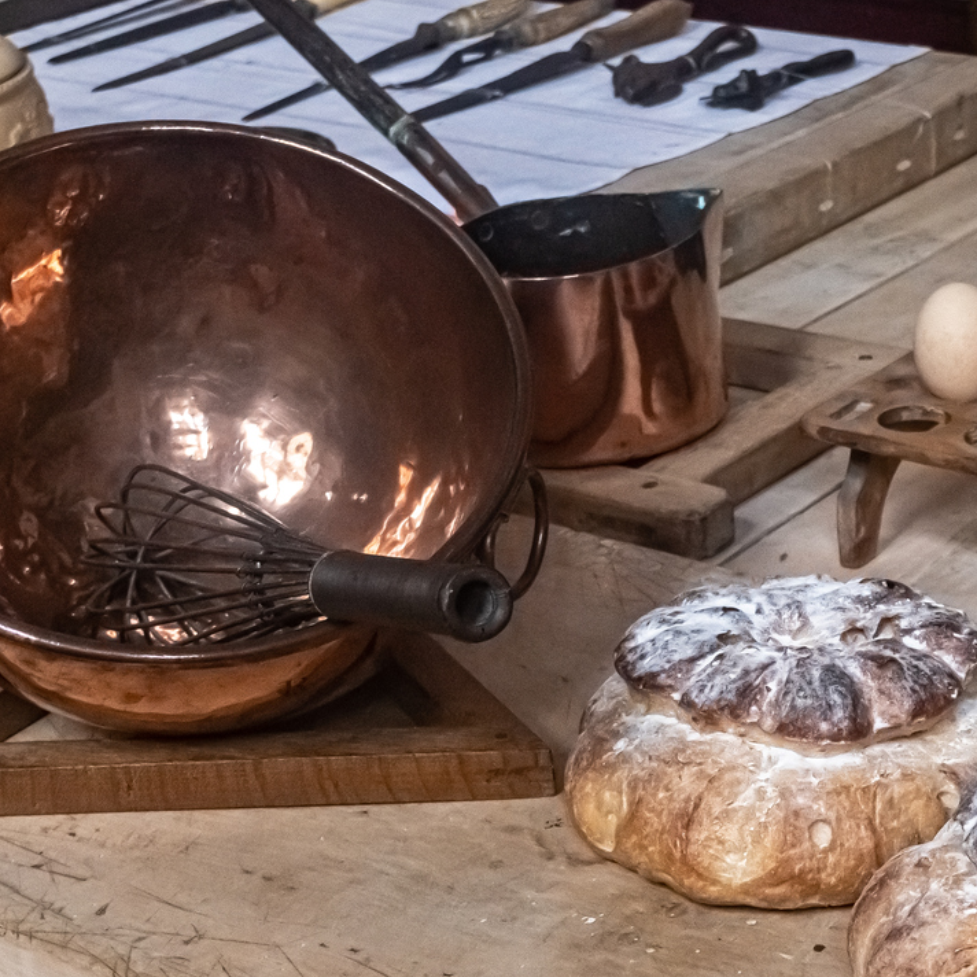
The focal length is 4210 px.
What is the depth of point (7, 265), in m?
1.930
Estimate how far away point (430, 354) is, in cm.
194.5
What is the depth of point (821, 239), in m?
2.598
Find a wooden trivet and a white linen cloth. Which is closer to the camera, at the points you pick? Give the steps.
Wooden trivet: at (228, 770), depth ≈ 182.7 cm
White linen cloth: at (483, 137), depth ≈ 269.8 cm
Compare the depths: 182.7 < 269.8
Closer to the camera: wooden trivet
